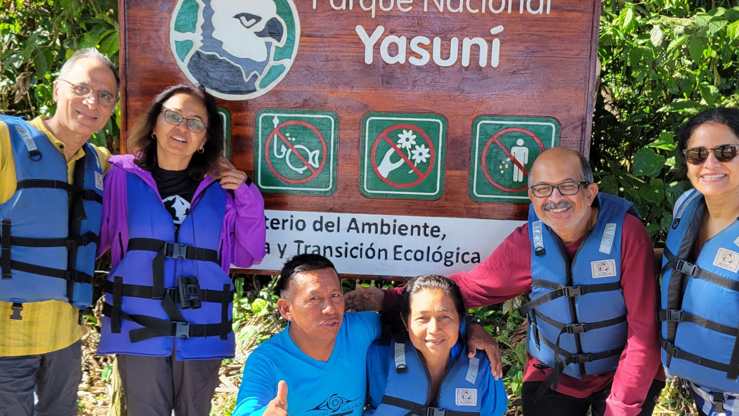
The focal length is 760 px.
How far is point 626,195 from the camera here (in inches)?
189

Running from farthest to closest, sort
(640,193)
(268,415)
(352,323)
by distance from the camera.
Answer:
(640,193) > (352,323) > (268,415)

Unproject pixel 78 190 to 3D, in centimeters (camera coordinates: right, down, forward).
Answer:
(-112, -7, 288)

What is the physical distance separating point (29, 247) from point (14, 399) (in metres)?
0.57

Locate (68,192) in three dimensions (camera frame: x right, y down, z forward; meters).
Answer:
(-1.14, -0.06, 2.83)

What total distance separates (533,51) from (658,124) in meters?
2.48

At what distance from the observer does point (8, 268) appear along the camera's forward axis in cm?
267

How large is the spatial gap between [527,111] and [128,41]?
1774 mm

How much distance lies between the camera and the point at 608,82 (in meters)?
5.73

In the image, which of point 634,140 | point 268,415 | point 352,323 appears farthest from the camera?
point 634,140

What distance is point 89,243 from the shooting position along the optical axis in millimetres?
2918

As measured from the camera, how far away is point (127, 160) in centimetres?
302

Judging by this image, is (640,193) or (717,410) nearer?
(717,410)

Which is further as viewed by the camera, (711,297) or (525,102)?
(525,102)

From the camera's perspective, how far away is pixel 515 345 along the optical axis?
5.30 m

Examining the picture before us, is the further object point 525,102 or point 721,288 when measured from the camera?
point 525,102

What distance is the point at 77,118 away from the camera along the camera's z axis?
282 centimetres

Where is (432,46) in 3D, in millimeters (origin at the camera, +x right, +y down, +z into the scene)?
(271, -697, 3330)

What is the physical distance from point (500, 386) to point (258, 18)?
1.87 m

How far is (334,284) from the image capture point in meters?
2.87

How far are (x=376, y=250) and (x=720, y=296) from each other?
4.61 feet

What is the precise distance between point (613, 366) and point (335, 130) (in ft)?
5.00

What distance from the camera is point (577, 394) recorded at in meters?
3.03
